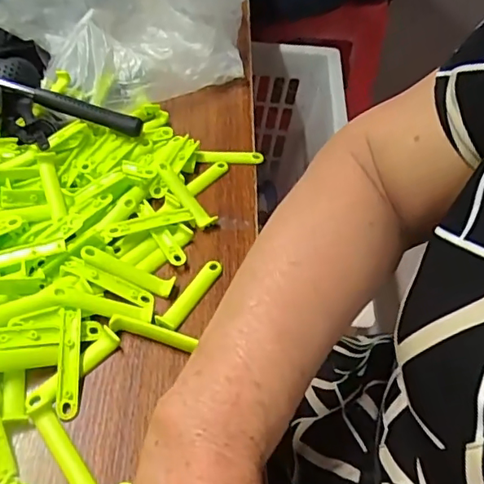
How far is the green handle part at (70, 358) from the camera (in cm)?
37.0
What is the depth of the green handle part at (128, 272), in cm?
41.7
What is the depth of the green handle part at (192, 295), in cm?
41.3
